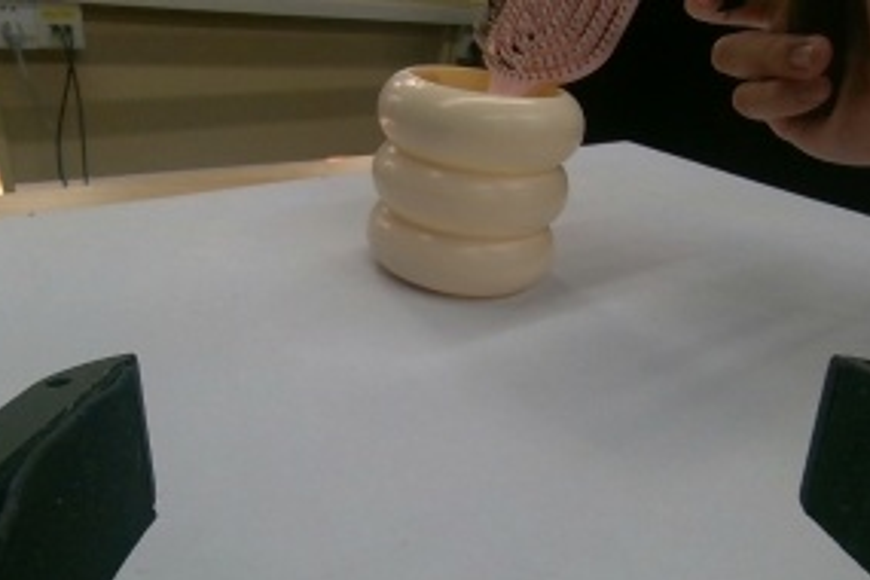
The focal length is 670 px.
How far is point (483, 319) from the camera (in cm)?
33.0
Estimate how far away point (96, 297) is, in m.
0.306
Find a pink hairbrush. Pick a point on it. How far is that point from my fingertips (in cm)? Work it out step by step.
Where the fingertips would meet: at (465, 379), depth ≈ 11.2 cm
Pink hairbrush: at (551, 38), depth ≈ 31.8 cm
Forward = object depth − fingertip depth = 31.8 − 11.2 = 20.6 cm
Right of the fingertips ≈ 6.0 cm
Down from the fingertips ≈ -16.0 cm
Total distance = √(forward² + right² + down²) = √(20.6² + 6.0² + (-16.0)²) = 26.8 cm
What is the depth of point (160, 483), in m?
0.208
